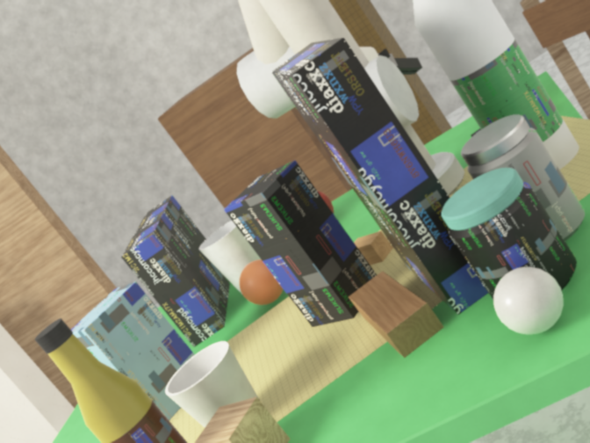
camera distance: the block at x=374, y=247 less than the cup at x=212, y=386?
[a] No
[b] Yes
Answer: a
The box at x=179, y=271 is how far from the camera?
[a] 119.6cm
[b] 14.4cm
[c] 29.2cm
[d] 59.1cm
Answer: a
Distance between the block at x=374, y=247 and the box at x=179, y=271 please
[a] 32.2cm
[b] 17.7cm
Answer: a
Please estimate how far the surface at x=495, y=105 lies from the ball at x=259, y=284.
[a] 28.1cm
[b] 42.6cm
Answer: b
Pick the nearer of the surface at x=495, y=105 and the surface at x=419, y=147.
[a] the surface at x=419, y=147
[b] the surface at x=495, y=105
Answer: b
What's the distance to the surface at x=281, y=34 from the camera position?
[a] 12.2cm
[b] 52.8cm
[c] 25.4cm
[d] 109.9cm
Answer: d
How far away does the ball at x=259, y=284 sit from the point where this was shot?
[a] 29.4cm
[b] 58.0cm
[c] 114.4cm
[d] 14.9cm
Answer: c
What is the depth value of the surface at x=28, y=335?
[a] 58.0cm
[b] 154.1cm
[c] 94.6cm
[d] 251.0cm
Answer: d
